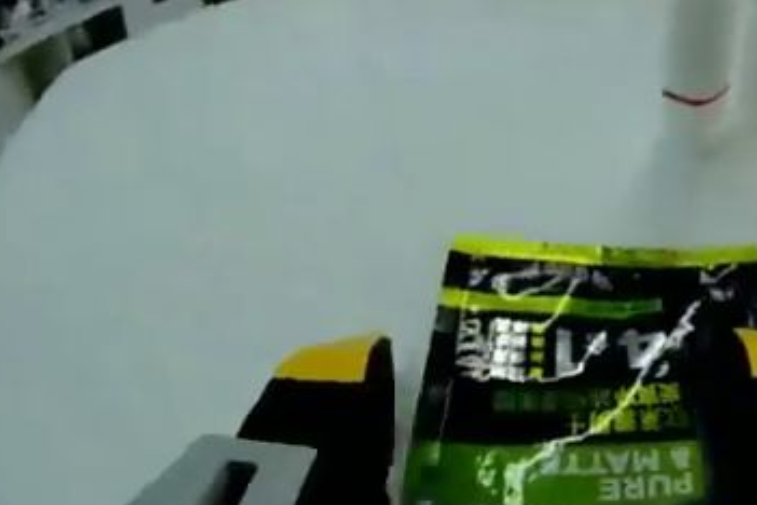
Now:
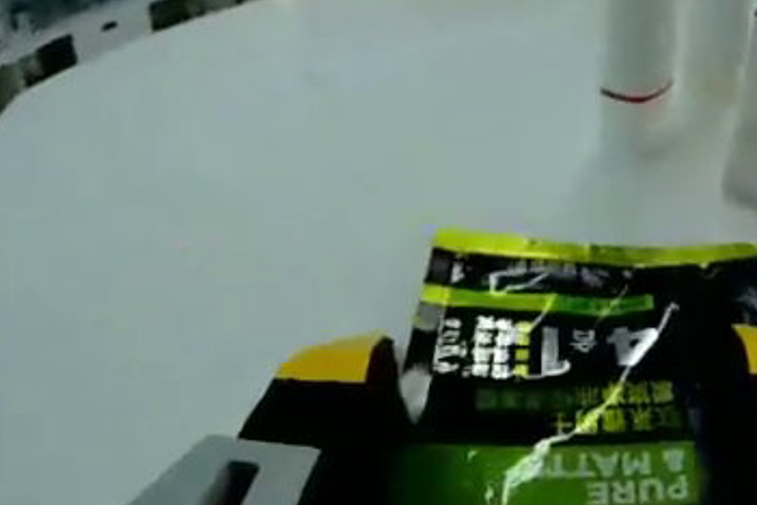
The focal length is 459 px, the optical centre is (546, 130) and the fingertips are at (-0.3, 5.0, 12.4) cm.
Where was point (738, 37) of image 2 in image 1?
out of view
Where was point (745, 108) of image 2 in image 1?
out of view
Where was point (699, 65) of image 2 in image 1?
out of view
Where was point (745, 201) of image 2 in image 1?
out of view
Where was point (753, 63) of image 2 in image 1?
out of view
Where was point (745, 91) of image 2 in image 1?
out of view
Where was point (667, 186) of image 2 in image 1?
[720, 188]
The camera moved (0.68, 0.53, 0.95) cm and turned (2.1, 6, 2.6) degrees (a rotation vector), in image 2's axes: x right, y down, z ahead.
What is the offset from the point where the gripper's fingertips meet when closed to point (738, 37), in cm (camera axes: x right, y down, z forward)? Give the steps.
In image 1: out of view, so can't triangulate
Depth ≈ 27.3 cm
Right of the camera ≈ 12.4 cm
Down from the camera ≈ -6.0 cm
Offset = (right, down, depth) − fingertips = (12.4, -6.0, 27.3) − (-0.3, 5.0, 12.4) = (12.7, -11.0, 14.9) cm
Between the fingers? no
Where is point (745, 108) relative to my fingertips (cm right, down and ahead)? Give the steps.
In image 1: out of view, so can't triangulate
Depth ≈ 17.2 cm
Right of the camera ≈ 8.0 cm
Down from the camera ≈ -0.9 cm
Offset = (right, down, depth) − fingertips = (8.0, -0.9, 17.2) − (-0.3, 5.0, 12.4) = (8.3, -5.9, 4.8) cm
Between the fingers? no
